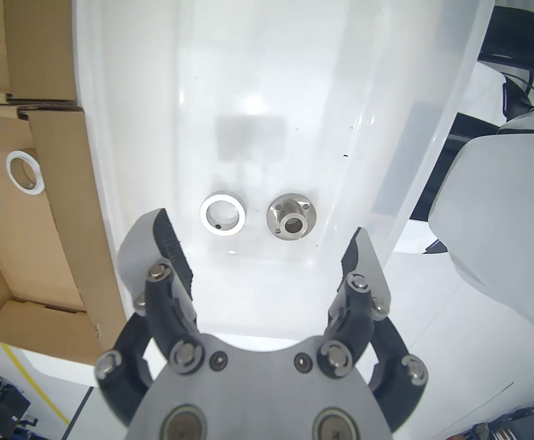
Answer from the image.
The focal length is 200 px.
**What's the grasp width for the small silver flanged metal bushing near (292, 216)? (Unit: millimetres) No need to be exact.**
55 mm.

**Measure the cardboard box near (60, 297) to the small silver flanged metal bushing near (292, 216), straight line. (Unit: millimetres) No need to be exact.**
377 mm.

